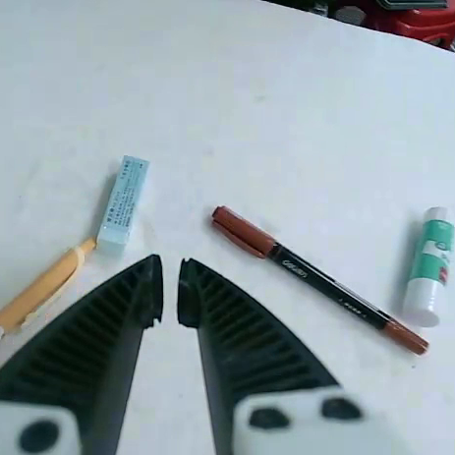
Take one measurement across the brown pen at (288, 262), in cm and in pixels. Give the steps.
Real size ≈ 14.3 cm
Opposite edges: (212, 214), (426, 349)
Size in pixels = √((426 - 212)² + (349 - 214)²) = 253 px
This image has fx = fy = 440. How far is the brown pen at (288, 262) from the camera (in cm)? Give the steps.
Depth = focal length × real size / size in pixels = 440 × 14.3 / 253 = 24.9 cm
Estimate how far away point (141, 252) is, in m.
0.26
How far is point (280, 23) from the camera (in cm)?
41.0
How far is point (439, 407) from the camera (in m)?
0.24
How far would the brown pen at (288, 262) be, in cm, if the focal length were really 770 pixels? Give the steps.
Depth = focal length × real size / size in pixels = 770 × 14.3 / 253 = 43.5 cm
